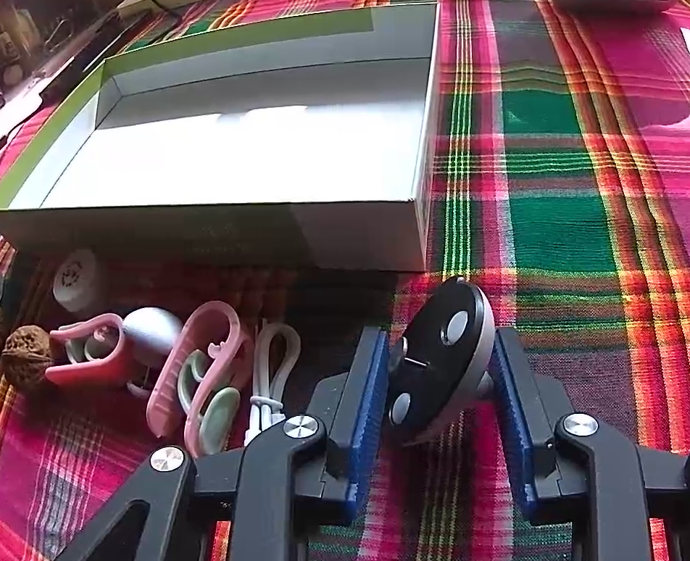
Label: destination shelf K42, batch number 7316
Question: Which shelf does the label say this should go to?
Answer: The label says it should go to shelf K42.

Question: Give the depth of the dark oval gadget at (441, 360) relative to the camera.
Answer: 10.5 cm

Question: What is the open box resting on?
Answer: The open box is on a colourful plaid cloth.

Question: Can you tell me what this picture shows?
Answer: A gripper with blue-lined jaws is around a round black and white object on a colourful plaid cloth, with an open empty box, pink clips, a walnut and a white cable nearby.

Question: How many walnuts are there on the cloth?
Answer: Just one.

Question: distance the dark oval gadget at (441, 360) and the shallow open box at (235, 148)
Answer: 16.0 cm

